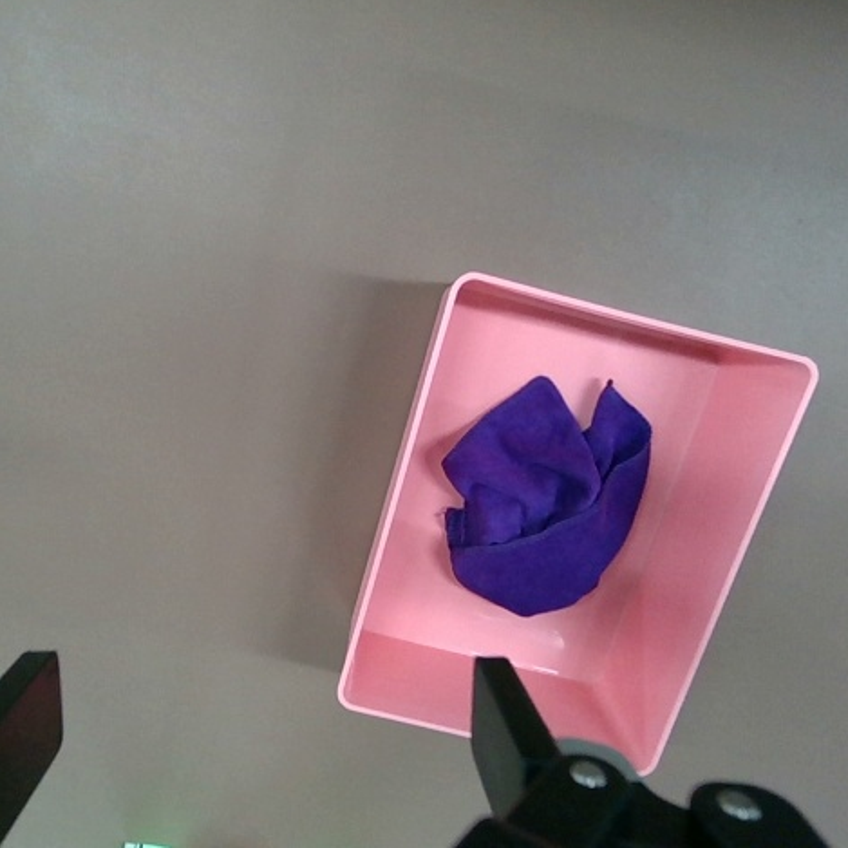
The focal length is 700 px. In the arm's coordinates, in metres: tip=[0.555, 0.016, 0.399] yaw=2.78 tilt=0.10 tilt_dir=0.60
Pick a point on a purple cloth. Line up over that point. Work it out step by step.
Purple cloth: at (552, 490)
Spot straight below the gripper: (330, 392)
Gap right in the picture ≈ 0.172 m
Gap up in the picture ≈ -0.074 m
Picture right, in the arm's axes = (cos(yaw), sin(yaw)) = (cos(2.78), sin(2.78)) = (-0.935, 0.354)
Picture up, in the arm's axes = (-sin(yaw), cos(yaw)) = (-0.354, -0.935)
Move = gap right × picture right + gap up × picture up = 0.172 × (-0.935, 0.354) + (-0.074) × (-0.354, -0.935) = (-0.135, 0.130) m
Goal = tip + move = (0.555, 0.016) + (-0.135, 0.130) = (0.420, 0.146) m
Length of the move = √((-0.135)² + 0.130²) = 0.187 m
Already lined up (within 0.02 m)? 0.187 ≥ 0.02, so no
